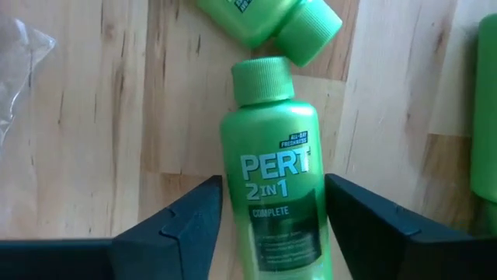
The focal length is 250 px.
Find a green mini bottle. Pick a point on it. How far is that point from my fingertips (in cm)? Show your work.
Where the fingertips would meet: pixel (278, 182), depth ≈ 10.9 cm
Green mini bottle: pixel (271, 183), depth ≈ 8.4 cm
Ahead = object depth - fingertip depth = 8.4 - 10.9 = -2.5 cm
Right of the fingertips ≈ -0.5 cm
Down from the fingertips ≈ -0.4 cm
Total distance = sqrt(ahead^2 + right^2 + down^2) = sqrt((-2.5)^2 + (-0.5)^2 + (-0.4)^2) = 2.6 cm
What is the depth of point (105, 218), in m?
0.110
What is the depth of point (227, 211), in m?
0.115
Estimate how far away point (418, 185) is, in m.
0.120
